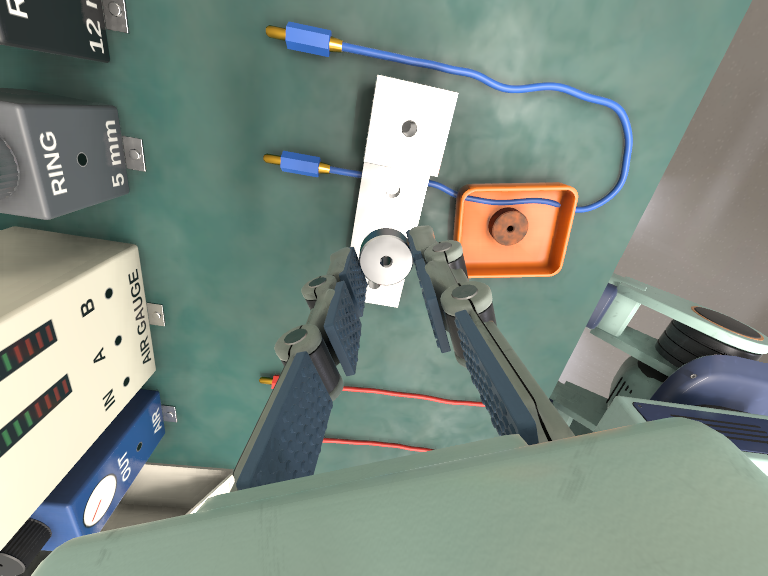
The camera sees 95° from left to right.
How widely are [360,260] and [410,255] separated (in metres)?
0.026

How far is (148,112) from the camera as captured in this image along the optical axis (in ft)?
0.845

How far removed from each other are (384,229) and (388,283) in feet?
0.095

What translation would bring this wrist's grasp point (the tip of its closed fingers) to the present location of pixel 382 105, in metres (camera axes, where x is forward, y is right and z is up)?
(0.043, -0.002, 0.105)

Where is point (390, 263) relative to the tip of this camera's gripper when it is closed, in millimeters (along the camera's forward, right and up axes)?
(16, 2, 7)

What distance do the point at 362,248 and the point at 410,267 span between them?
2.7 cm

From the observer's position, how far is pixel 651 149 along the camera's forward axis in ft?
0.897

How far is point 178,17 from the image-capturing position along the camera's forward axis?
0.233m

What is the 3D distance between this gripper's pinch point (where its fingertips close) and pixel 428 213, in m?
0.141

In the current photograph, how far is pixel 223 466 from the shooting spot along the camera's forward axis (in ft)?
1.420

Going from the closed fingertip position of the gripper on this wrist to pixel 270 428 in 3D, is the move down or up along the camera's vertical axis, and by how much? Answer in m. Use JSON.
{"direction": "down", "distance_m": 0.040}

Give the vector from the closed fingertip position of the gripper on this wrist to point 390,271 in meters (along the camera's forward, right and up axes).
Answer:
(0.018, 0.002, 0.003)

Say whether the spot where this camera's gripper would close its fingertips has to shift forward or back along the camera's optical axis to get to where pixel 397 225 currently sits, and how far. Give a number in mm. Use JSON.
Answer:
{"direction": "forward", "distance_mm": 110}

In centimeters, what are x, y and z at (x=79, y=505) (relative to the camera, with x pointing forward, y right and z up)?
(27.7, -24.0, -17.1)

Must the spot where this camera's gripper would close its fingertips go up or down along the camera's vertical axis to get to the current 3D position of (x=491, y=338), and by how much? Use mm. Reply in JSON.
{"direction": "down", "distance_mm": 19}

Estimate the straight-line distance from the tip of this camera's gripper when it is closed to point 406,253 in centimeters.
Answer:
2.0

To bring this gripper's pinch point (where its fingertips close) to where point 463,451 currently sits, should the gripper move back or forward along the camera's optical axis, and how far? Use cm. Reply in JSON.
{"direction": "back", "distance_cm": 11.9}

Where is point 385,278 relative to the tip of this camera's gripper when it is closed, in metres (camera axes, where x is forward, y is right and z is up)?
(0.019, 0.000, -0.001)

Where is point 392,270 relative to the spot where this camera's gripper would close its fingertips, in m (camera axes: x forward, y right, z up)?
(0.017, 0.003, 0.003)

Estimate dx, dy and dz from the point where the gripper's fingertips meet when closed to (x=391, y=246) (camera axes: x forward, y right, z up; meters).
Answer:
(0.011, 0.003, 0.015)
